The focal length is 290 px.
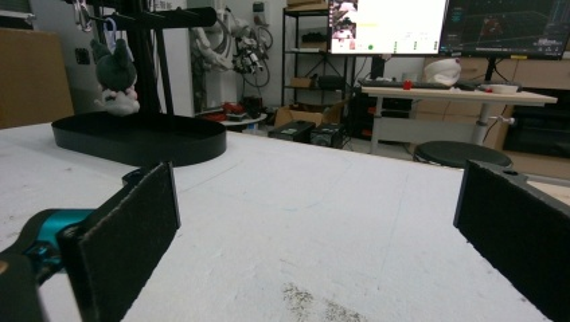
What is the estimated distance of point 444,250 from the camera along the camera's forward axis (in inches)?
8.50

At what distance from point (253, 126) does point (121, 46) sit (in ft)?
8.340

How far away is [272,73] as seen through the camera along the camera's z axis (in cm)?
333.0

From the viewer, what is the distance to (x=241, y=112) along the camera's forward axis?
120.34 inches

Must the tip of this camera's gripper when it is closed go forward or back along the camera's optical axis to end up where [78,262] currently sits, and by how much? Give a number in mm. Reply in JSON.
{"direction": "back", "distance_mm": 60}

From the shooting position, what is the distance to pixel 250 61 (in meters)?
3.036

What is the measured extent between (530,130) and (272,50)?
8.037 ft

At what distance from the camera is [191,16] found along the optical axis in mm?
402

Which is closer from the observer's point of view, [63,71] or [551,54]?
[551,54]

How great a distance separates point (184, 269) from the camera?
193 mm

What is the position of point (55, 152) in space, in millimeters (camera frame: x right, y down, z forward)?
(-324, -11, 410)

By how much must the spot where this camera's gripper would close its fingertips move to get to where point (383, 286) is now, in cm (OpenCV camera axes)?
(5.3, 7.2, 6.8)

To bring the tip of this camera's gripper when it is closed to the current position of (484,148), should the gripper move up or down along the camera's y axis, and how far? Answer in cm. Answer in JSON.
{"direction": "up", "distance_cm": 5.2}

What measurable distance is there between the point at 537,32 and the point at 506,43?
0.116 m

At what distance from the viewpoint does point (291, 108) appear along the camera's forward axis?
2.883 metres

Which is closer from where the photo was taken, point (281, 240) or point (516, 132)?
point (281, 240)

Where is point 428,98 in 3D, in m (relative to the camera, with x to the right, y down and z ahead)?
(0.624, -0.270, 1.269)

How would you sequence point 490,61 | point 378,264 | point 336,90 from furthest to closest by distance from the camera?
point 336,90 > point 490,61 > point 378,264

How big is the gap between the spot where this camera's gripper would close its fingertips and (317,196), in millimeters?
188

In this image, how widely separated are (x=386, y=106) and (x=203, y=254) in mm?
2626

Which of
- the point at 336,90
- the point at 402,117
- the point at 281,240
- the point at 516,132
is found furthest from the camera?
the point at 336,90

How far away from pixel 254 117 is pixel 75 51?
160.5 cm

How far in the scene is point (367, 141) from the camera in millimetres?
2799

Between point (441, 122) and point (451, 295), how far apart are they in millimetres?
1775

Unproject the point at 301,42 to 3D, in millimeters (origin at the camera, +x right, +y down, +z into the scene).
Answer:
(178, -1256, 3097)

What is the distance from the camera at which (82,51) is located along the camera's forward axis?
78.87 inches

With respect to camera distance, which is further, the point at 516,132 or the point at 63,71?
the point at 516,132
